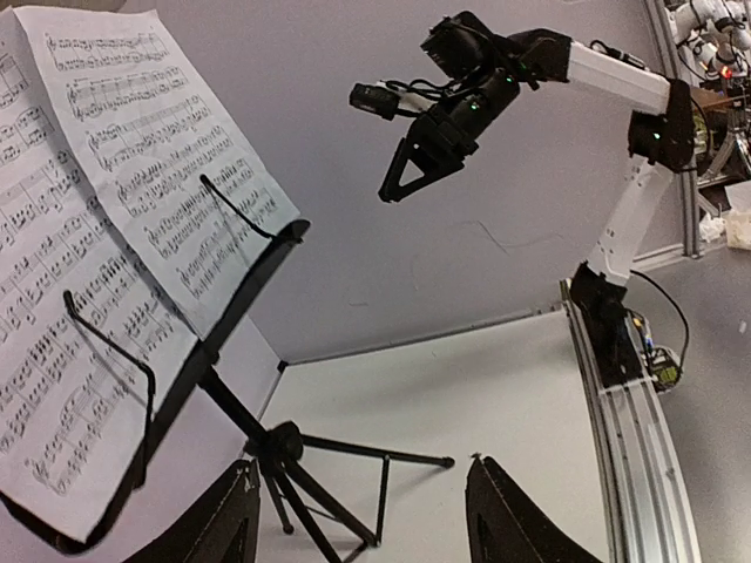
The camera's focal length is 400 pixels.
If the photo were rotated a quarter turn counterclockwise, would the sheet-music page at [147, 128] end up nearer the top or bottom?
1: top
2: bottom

2: bottom

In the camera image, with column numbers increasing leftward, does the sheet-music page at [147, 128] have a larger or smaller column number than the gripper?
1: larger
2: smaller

1: larger

